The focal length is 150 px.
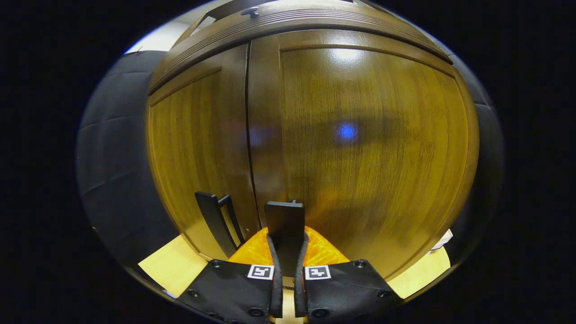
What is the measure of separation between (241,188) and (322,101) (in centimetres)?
12.5

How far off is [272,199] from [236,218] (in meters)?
0.066

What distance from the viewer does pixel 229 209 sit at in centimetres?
15.1

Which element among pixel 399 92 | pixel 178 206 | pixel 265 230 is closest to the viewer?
pixel 399 92

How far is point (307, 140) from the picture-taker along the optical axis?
115 mm

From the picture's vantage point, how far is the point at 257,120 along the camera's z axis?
120 mm

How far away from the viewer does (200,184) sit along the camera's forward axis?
0.555 ft

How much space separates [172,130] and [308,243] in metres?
0.240

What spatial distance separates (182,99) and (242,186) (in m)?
0.160

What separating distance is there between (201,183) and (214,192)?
1.01 inches

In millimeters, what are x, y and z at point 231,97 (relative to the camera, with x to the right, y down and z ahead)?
(-56, -75, 118)

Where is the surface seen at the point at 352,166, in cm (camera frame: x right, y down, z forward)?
(5.3, 0.1, 11.2)

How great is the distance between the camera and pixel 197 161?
0.518 ft

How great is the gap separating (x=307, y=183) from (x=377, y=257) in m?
0.176

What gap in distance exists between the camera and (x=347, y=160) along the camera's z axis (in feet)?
0.368

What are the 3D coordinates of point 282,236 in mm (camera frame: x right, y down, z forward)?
(-6, 69, 110)

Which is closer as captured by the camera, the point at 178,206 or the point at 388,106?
the point at 388,106

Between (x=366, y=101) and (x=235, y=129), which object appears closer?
(x=366, y=101)

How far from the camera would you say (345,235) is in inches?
5.41

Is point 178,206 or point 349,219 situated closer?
point 349,219

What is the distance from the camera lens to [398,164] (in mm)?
100

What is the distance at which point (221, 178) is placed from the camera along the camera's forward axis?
153 millimetres

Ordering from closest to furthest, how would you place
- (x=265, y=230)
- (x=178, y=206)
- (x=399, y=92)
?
1. (x=399, y=92)
2. (x=265, y=230)
3. (x=178, y=206)
